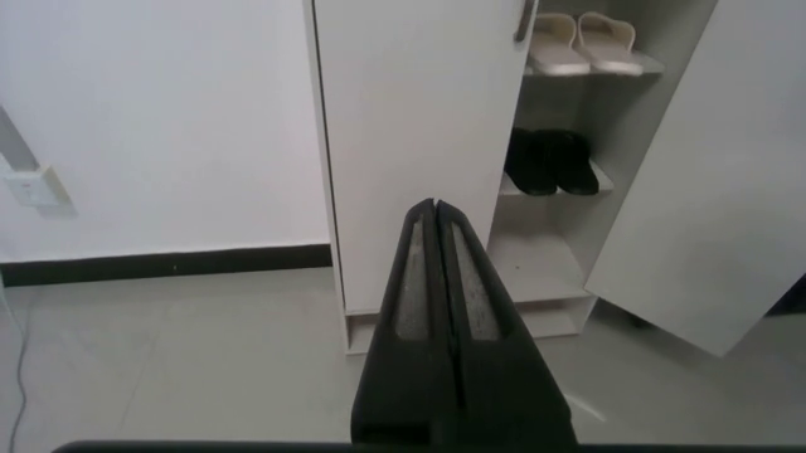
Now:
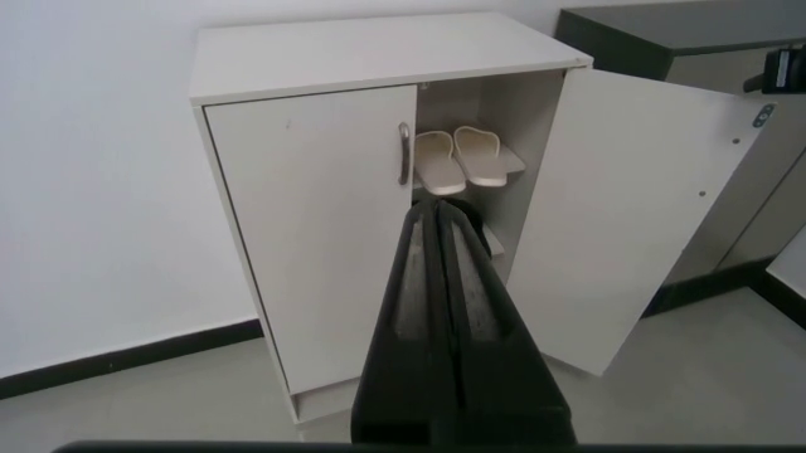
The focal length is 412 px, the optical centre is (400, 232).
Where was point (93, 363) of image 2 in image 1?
[161, 262]
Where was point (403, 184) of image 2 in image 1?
[519, 42]
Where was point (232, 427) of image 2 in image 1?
[283, 347]
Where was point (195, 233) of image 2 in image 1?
[275, 130]
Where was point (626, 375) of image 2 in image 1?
[746, 375]
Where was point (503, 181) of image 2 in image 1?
[639, 69]
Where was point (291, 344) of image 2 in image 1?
[360, 242]
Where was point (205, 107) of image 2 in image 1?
out of view
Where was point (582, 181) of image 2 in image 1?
[750, 71]
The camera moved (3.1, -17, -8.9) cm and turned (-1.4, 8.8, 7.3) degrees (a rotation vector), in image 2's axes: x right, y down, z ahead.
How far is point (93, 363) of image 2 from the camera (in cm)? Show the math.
In image 1: (161, 262)
Lens distortion: small
Without the rotation = (161, 262) rotated by (1.4, -8.8, -7.3) degrees = (74, 292)
Disparity in y = 292 - 363 = -71 px
Pixels from centre = 292 - 232 = 60 px
Depth = (focal length * move down - pixels from centre * move ahead) / disparity = (412 * (-17) - 60 * (-8.9)) / (-71) = (-7004 - (-534)) / (-71) = -6470 / (-71) = 91.1 cm
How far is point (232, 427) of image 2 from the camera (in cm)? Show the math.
In image 1: (283, 347)
Lens distortion: small
Without the rotation = (283, 347) rotated by (1.4, -8.8, -7.3) degrees = (228, 361)
Disparity in y = 361 - 427 = -66 px
Pixels from centre = 361 - 232 = 129 px
Depth = (focal length * move down - pixels from centre * move ahead) / disparity = (412 * (-17) - 129 * (-8.9)) / (-66) = (-7004 - (-1148.1)) / (-66) = -5855.9 / (-66) = 88.7 cm
